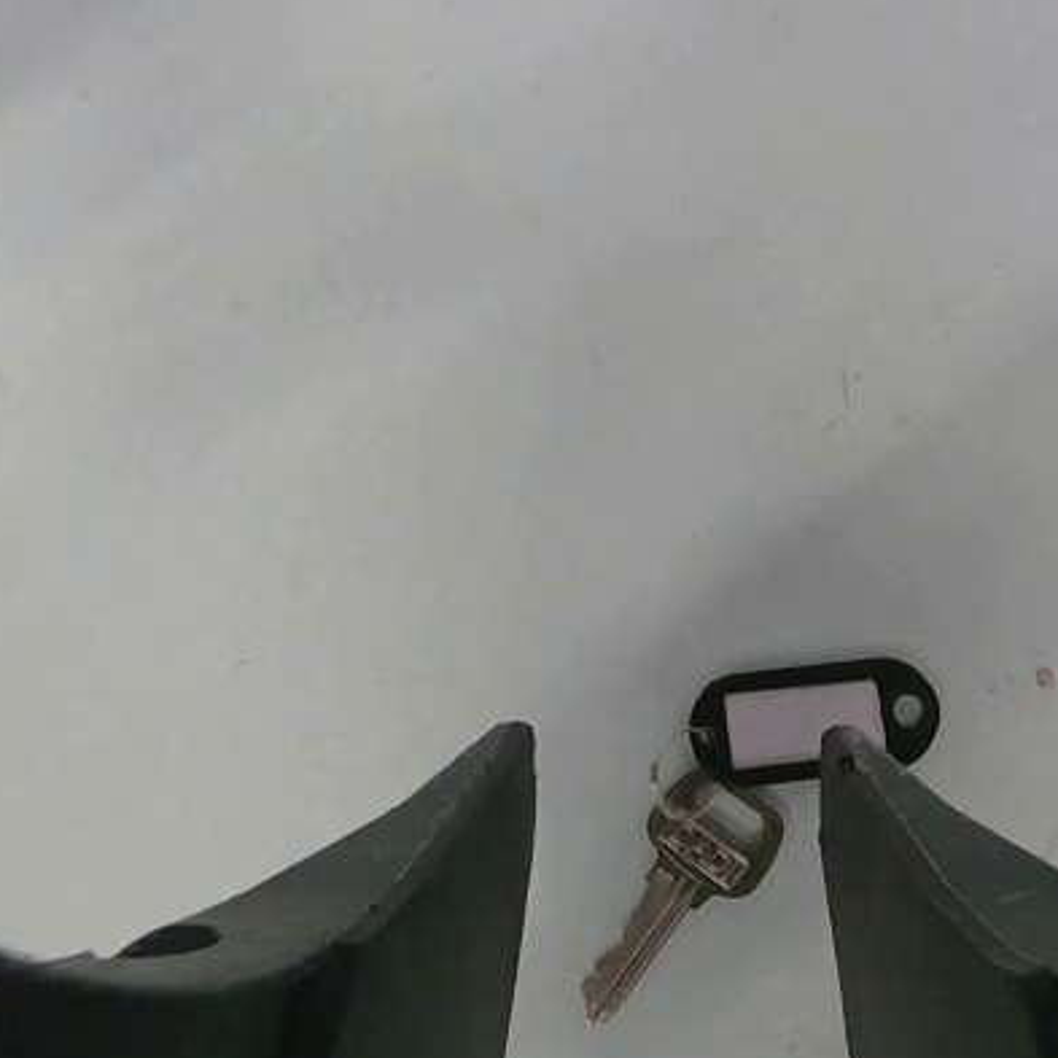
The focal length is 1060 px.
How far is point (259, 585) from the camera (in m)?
0.203
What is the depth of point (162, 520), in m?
0.203
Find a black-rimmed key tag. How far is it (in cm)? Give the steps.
Position in the image: (757, 725)
Endpoints: (689, 735), (938, 709)
Span in the image = sqrt((938 - 689)^2 + (735 - 709)^2) = 250 px
True span ≈ 4.8 cm
Depth = focal length * true span / span in the image = 1060 * 4.8 / 250 = 20.4 cm
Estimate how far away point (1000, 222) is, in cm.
21.3
